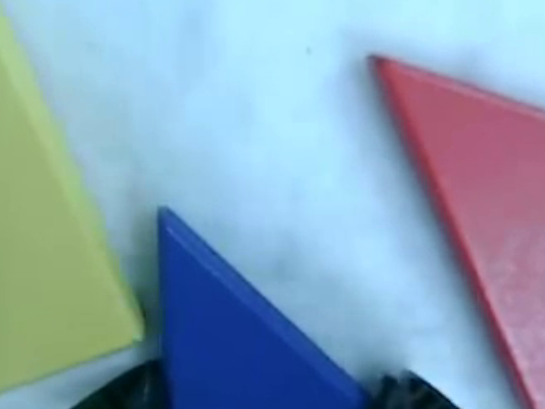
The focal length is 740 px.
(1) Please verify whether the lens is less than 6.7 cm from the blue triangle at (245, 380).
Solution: nope
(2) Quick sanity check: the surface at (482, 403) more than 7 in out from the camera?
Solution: nope
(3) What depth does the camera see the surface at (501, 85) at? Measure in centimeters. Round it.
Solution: 11 cm
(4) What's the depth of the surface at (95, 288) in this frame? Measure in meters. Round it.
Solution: 0.11 m
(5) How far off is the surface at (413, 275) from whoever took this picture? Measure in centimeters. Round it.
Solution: 11 cm
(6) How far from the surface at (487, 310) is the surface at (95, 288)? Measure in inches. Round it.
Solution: 2 in
